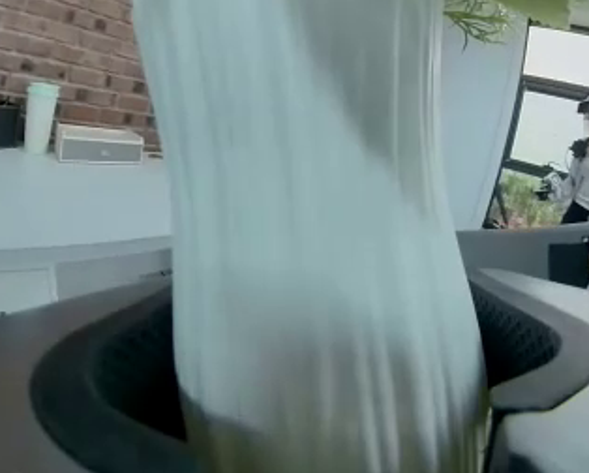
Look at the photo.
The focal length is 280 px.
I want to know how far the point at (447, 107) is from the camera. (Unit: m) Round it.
Looks like 2.1 metres.
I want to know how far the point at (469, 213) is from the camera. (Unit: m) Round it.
Looks like 2.4 metres.
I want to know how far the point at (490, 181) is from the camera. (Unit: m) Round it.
Looks like 2.2 metres.
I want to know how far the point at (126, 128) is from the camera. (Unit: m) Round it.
Looks like 0.9 metres.
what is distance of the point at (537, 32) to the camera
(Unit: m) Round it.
Looks like 1.6 metres.
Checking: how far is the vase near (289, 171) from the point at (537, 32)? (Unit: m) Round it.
Close to 3.4 metres.
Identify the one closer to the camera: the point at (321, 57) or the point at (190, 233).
The point at (321, 57) is nearer the lens.
